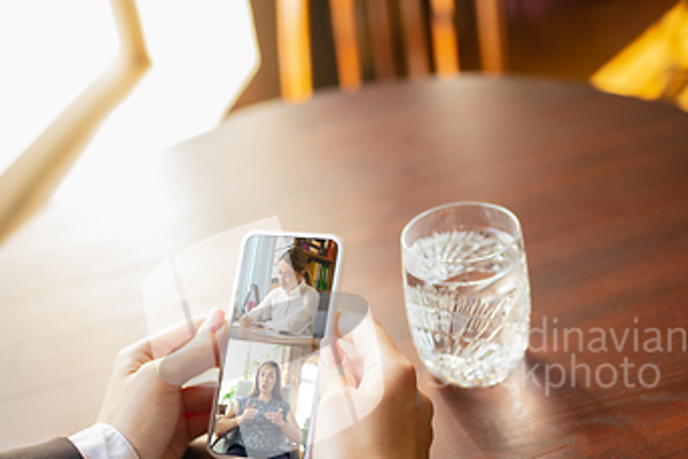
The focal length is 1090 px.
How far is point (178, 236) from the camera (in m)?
0.882
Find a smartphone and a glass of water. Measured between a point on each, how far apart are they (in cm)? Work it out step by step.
Smartphone: pixel (276, 349), depth ≈ 64.2 cm
Glass of water: pixel (467, 292), depth ≈ 66.0 cm
Difference in the image plane ≈ 11.9 cm
Depth difference = 66.0 − 64.2 = 1.8 cm
Straight-line distance = √(difference in the image plane² + depth difference²) = √(11.9² + 1.8²) = 12.0 cm
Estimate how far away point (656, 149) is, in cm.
90.9
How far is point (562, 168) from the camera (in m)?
0.904
